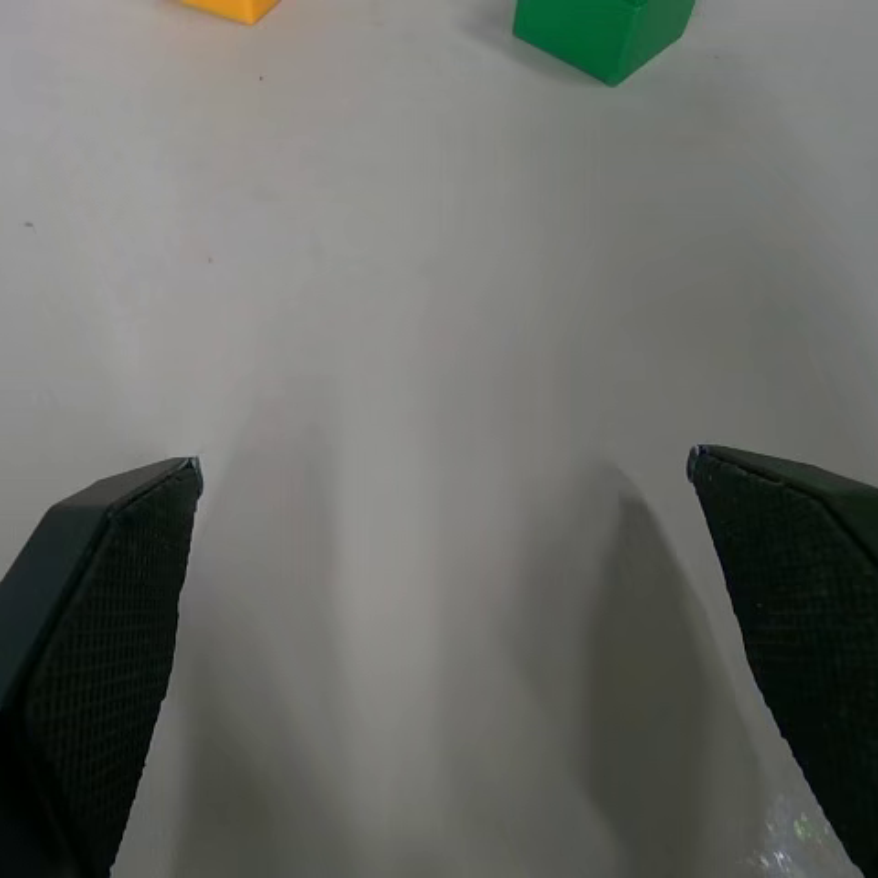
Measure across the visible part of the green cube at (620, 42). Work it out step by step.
Physical size ≈ 3.5 cm
Edge pixels: (527, 42), (674, 42)
Size in pixels = 674 − 527 = 147 px
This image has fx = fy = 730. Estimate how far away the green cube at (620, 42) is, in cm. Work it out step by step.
Depth = focal length × physical size ÷ size in pixels = 730 × 3.5 ÷ 147 = 17.4 cm
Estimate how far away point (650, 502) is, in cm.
11.1
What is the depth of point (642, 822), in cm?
9.0
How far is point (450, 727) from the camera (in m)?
0.095
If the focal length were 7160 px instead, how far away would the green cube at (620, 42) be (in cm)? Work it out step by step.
Depth = focal length × physical size ÷ size in pixels = 7160 × 3.5 ÷ 147 = 170.5 cm
